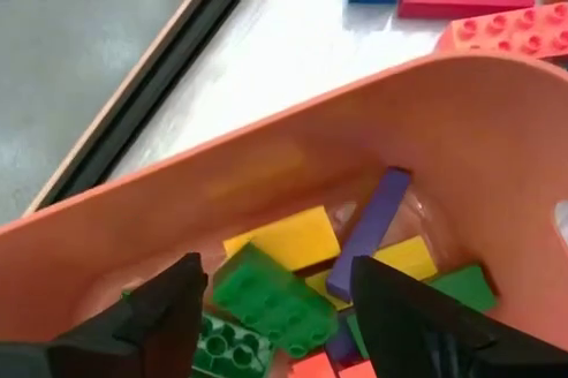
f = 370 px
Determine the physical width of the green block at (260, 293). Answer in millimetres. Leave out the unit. 34
